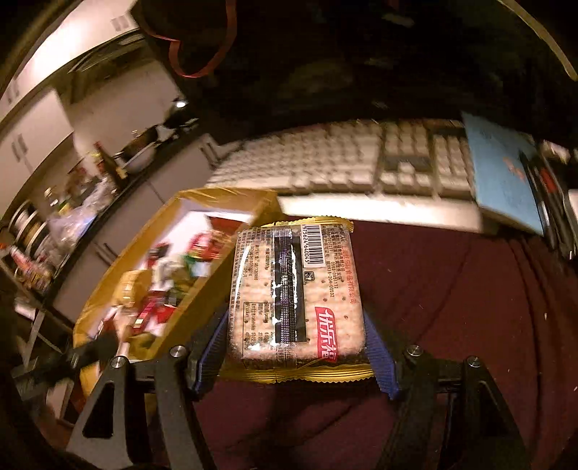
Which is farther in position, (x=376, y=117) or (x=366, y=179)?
(x=376, y=117)

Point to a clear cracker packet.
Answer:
[294,293]

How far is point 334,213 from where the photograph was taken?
0.782 ft

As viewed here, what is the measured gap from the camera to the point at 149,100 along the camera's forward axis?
1087mm

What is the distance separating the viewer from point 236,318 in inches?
4.07

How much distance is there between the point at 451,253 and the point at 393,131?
0.611 ft

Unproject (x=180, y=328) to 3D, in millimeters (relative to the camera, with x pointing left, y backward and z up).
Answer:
(96, -163, -67)

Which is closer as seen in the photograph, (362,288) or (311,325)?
(311,325)

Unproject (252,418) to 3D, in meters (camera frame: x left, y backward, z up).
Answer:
(0.030, -0.124, -0.121)

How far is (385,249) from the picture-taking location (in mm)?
185

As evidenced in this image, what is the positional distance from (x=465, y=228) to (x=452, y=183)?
48 millimetres

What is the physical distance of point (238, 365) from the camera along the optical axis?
94 mm

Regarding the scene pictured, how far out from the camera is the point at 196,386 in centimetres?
6.0

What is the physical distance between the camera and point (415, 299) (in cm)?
14.6

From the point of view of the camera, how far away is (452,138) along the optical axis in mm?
203

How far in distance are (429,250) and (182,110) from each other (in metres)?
1.507

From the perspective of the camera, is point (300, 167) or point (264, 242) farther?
point (300, 167)

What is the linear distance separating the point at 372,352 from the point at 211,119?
48.2 centimetres
